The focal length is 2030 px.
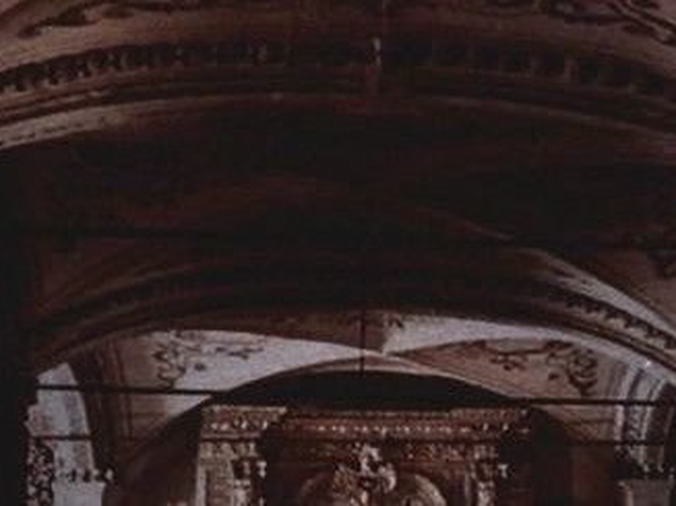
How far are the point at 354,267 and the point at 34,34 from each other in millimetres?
4730

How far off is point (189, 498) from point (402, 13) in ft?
34.1

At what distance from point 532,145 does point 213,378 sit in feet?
24.2

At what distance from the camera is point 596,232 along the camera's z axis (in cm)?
1211

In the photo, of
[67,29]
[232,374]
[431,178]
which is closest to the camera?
[67,29]

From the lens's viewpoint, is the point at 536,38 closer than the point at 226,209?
Yes

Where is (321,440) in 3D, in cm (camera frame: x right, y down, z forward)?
(-15, 168, 1815)

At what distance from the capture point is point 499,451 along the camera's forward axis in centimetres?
1795

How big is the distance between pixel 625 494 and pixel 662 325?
5.17 meters

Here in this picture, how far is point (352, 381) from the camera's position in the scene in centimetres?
1770

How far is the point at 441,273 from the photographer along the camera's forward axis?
1304 centimetres

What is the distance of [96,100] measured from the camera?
890 cm

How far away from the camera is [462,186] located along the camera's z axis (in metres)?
11.7

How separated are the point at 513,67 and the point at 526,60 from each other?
2.5 inches

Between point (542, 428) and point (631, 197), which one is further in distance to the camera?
point (542, 428)

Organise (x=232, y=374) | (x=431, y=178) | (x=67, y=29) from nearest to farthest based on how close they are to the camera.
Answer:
1. (x=67, y=29)
2. (x=431, y=178)
3. (x=232, y=374)

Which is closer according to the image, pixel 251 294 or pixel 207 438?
pixel 251 294

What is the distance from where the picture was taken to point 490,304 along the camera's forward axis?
43.0 feet

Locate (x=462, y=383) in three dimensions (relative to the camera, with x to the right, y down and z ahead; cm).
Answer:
(109, 115, 1783)

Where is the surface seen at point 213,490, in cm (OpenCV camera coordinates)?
(-110, 211, 1804)

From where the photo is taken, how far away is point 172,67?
8.87m

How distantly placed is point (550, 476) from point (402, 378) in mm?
1773

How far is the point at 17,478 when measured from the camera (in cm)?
1272
